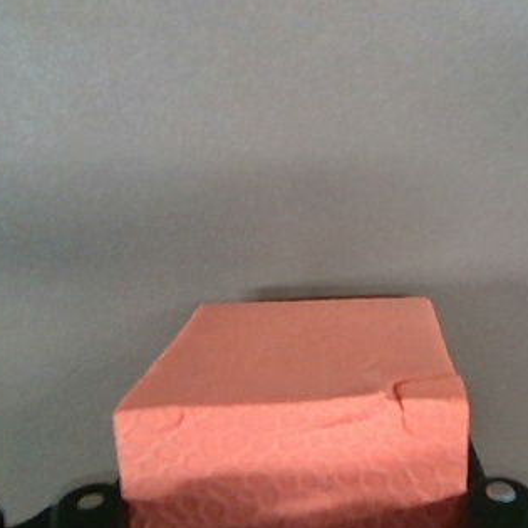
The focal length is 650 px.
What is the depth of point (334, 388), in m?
0.109
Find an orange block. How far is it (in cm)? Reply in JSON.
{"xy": [294, 434], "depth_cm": 10.4}
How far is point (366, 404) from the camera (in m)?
0.104
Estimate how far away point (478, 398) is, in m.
0.184
